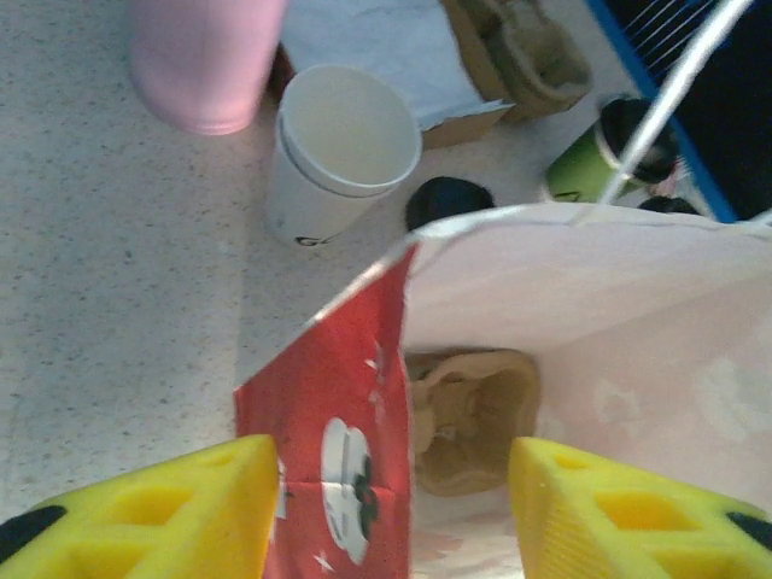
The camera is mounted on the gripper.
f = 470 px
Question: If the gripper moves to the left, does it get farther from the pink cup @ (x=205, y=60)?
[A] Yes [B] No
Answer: B

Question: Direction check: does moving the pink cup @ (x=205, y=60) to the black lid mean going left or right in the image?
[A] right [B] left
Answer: A

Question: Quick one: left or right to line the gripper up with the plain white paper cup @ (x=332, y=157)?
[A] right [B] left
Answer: B

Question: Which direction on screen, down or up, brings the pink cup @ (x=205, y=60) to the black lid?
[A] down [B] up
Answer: A

